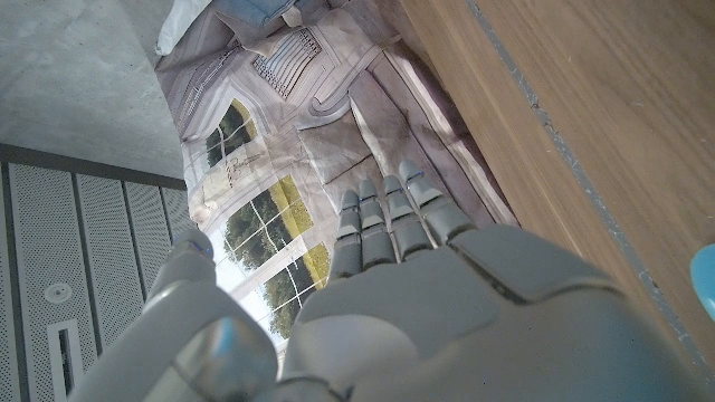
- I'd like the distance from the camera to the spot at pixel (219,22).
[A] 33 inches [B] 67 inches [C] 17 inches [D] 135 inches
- [A] 33 inches
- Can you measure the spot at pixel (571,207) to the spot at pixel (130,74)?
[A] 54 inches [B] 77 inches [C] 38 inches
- [A] 54 inches
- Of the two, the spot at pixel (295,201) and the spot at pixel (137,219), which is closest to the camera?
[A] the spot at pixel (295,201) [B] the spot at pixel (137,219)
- [A] the spot at pixel (295,201)
